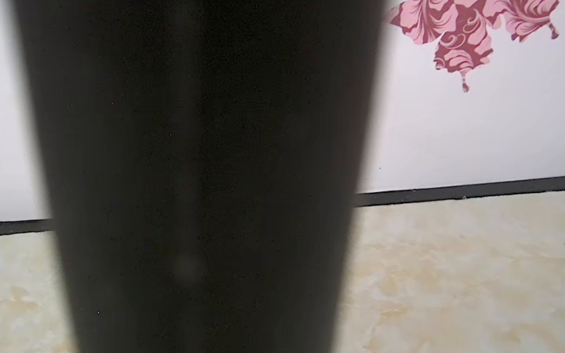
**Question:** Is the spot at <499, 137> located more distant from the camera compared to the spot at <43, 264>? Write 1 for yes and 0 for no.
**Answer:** 1

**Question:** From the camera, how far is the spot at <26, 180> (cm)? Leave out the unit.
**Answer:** 52.7

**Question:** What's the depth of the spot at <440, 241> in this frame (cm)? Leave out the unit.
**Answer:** 52.9

